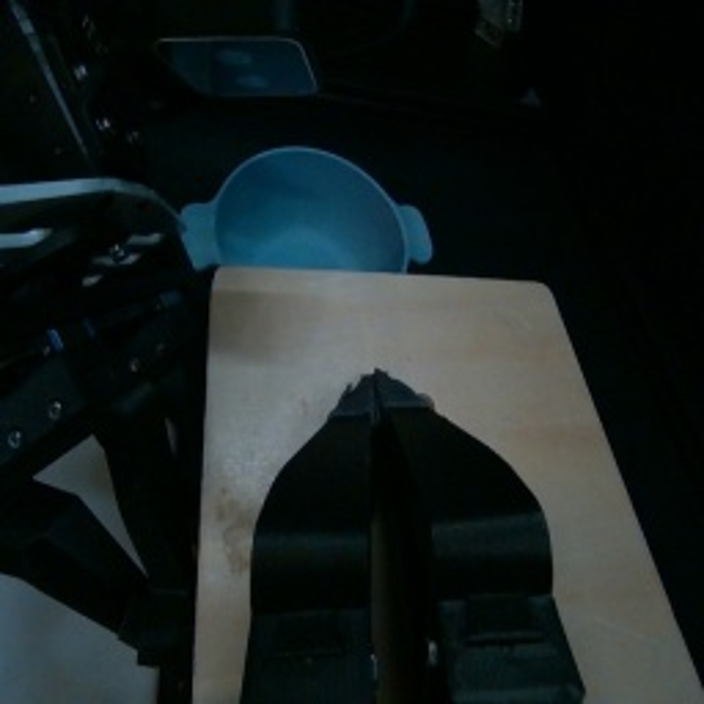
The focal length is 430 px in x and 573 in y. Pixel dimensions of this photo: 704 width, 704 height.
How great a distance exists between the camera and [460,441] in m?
0.097

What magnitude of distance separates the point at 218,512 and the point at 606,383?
0.360 metres

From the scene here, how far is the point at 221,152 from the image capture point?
40.0 centimetres

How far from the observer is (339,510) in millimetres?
78

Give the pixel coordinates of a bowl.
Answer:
[303,215]

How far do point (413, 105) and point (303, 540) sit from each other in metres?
0.501

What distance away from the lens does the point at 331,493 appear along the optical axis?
0.082m

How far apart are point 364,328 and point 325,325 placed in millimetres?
14

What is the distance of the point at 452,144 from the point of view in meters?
0.500

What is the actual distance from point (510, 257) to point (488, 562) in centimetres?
38.9

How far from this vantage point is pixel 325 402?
5.58 inches

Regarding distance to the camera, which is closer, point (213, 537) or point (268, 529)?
point (268, 529)

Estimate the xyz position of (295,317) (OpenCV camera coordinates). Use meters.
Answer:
(-0.021, -0.009, 0.154)

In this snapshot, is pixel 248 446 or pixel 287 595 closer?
pixel 287 595

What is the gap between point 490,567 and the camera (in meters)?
0.072

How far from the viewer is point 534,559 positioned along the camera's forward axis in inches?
2.83

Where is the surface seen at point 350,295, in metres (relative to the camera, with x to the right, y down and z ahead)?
(-0.001, -0.015, 0.164)

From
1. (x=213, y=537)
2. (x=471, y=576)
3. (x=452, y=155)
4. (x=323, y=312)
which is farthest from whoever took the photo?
(x=452, y=155)
